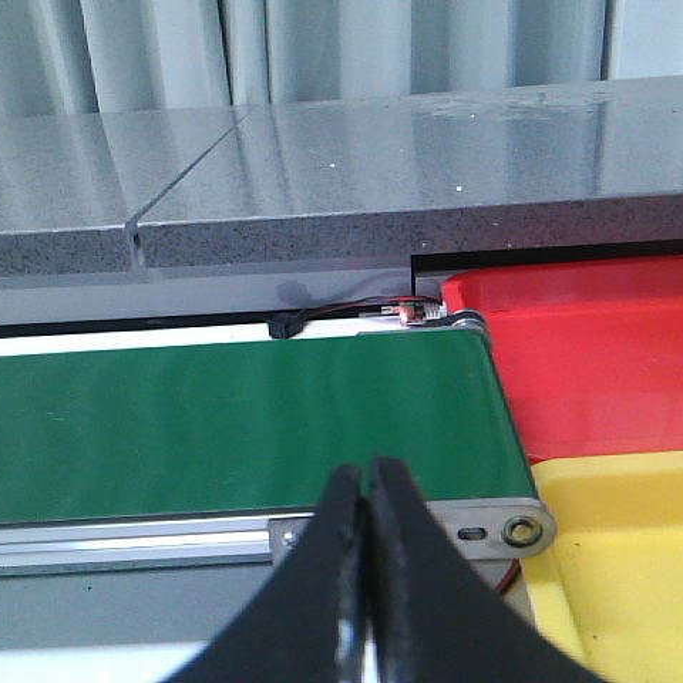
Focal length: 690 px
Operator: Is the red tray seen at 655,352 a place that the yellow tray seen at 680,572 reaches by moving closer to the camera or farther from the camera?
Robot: Farther.
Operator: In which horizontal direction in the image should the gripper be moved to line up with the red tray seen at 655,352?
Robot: Right.
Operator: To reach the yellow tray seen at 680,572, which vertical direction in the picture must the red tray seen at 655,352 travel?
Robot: Down.
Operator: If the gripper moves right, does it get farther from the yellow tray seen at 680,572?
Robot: No.
